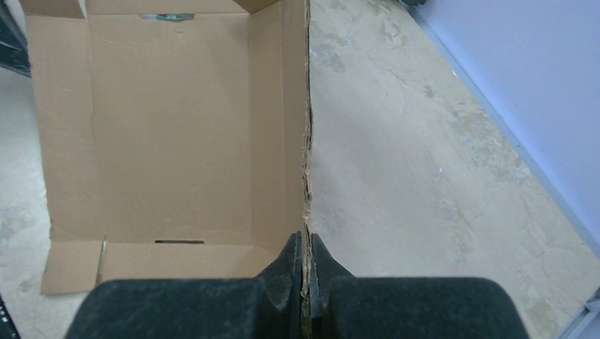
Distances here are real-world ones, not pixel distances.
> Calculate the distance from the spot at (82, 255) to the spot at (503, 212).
approx. 0.582 m
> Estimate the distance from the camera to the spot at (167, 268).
approx. 0.353 m
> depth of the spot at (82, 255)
approx. 0.367 m
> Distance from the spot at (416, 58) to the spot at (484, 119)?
approx. 0.156 m
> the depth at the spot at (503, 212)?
approx. 0.488 m
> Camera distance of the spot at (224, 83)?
approx. 0.342 m
